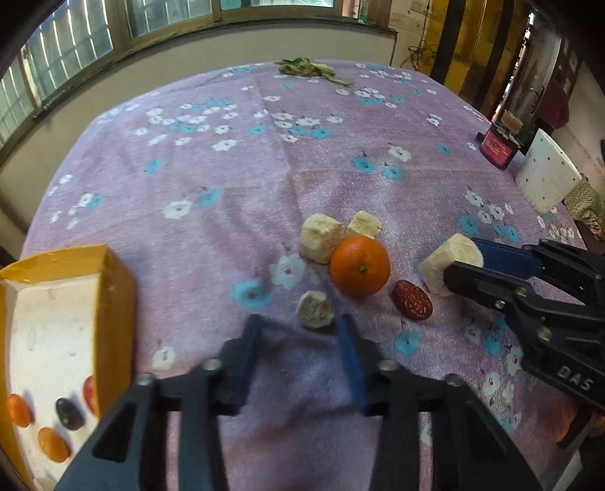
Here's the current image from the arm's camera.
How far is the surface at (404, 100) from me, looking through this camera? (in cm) Its depth is about 30.4 cm.
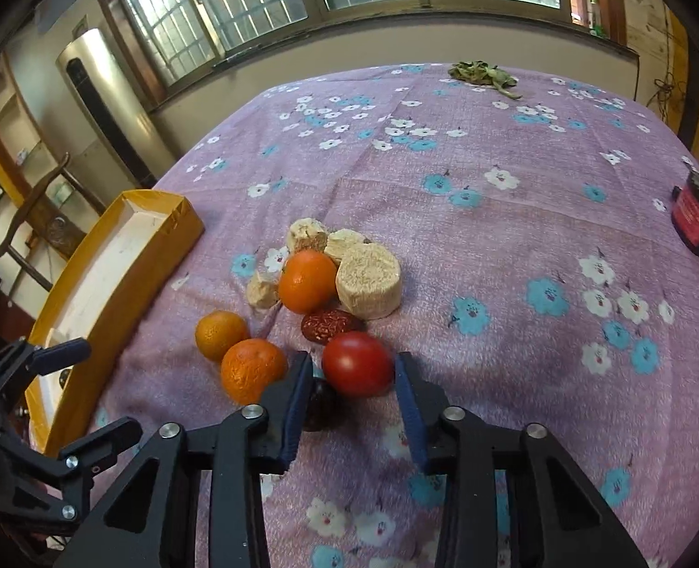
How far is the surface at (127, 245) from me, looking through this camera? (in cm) Its depth is about 29.0 cm.
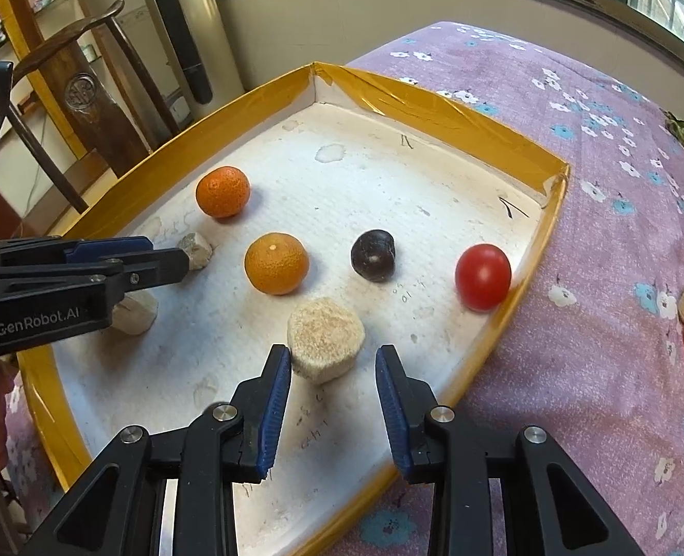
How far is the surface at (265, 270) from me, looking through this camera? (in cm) Its depth is about 14.8 cm.
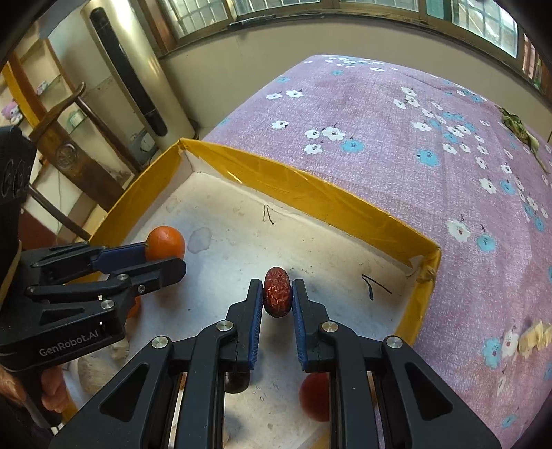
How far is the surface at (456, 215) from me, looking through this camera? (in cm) Its depth is about 13.4 cm.
